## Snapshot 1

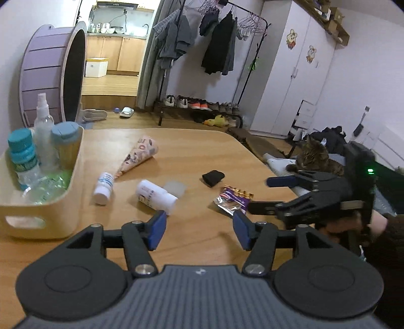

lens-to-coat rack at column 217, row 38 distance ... 1.5 meters
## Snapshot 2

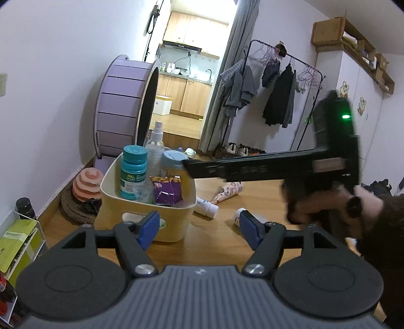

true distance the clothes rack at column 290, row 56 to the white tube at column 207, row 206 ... 2.2 meters
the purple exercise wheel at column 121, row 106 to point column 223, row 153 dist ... 1.3 meters
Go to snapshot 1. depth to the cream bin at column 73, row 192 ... 0.2 meters
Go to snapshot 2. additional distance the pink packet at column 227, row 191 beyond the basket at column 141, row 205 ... 0.2 meters
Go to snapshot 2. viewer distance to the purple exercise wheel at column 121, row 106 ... 1.0 meters
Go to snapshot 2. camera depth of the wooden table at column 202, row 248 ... 0.3 meters
